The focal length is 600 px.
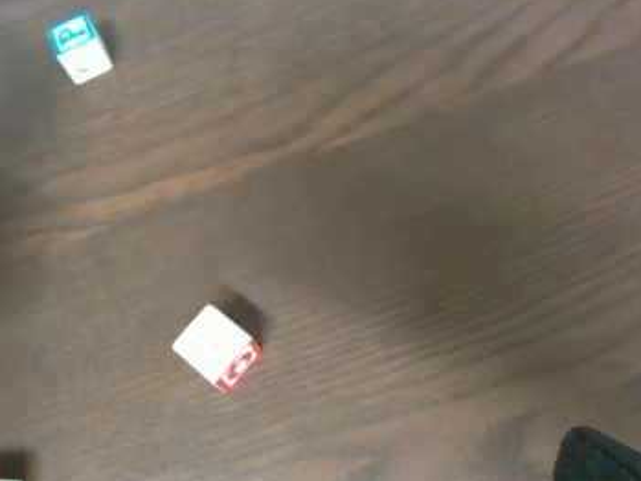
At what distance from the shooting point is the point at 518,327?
1.036 feet

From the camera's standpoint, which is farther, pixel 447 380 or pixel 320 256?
pixel 320 256

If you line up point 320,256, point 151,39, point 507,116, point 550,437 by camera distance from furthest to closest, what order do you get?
point 151,39
point 507,116
point 320,256
point 550,437

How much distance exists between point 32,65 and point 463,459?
0.393m

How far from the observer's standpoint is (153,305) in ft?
1.108

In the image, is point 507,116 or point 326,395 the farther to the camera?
point 507,116

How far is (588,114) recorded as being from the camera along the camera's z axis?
1.192ft

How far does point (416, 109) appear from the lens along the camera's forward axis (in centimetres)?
37.6

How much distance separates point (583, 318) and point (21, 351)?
1.018 ft

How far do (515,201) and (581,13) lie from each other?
5.53 inches

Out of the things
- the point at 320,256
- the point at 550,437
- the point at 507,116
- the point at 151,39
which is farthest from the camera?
the point at 151,39

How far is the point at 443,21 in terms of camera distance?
40.3cm

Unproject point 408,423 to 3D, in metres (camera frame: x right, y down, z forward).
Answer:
(0.043, 0.091, 0.301)

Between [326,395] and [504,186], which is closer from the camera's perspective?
[326,395]

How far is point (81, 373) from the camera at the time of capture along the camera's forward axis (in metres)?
0.324

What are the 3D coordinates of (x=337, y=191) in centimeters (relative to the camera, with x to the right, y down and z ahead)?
(0.9, -2.9, 35.8)

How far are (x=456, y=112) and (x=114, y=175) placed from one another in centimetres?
21.8

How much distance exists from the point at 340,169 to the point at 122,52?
0.626ft

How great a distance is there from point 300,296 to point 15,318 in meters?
0.174

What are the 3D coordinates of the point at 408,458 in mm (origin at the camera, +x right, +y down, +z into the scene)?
(42, 107, 294)

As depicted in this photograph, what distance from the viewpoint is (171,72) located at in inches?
16.15

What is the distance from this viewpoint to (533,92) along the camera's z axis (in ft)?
1.224

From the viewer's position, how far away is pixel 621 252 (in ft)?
1.074
